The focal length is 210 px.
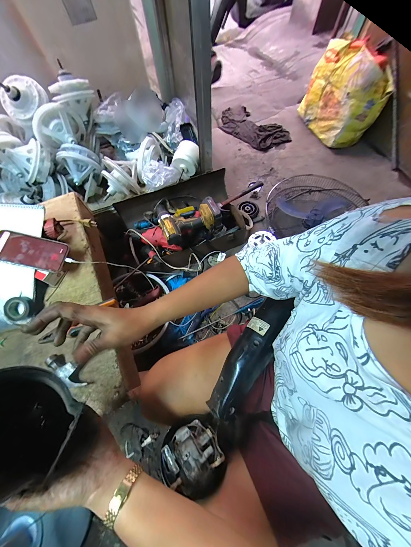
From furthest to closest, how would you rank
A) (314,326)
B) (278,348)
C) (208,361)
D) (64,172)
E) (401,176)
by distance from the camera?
(401,176), (64,172), (208,361), (278,348), (314,326)

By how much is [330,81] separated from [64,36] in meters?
1.217

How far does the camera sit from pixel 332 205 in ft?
3.088

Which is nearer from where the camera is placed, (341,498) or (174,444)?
(341,498)

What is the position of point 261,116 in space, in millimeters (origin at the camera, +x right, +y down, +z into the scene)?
(380, -1072, 1413)

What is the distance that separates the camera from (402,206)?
0.195m

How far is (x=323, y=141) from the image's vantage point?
120.4 cm

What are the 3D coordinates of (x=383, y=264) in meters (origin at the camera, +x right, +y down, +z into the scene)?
(0.163, -0.008, 0.189)

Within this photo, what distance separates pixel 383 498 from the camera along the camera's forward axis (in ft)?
0.554

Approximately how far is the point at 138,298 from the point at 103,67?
99.9 centimetres

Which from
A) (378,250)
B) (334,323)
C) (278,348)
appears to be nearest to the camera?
(378,250)

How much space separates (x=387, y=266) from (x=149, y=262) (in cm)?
75.9

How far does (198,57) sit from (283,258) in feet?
1.805

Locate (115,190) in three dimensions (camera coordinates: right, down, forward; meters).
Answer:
(-0.337, -0.312, 0.779)

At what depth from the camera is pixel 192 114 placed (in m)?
0.887

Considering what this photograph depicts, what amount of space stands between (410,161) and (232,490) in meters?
1.480

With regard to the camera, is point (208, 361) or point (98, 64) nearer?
point (208, 361)

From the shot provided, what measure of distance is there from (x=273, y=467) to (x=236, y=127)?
5.210 feet

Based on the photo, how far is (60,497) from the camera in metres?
0.246

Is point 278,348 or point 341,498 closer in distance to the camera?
point 341,498

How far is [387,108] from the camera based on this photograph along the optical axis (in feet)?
3.353

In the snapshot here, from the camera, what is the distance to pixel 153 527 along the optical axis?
0.242 m

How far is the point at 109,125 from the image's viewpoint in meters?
0.807
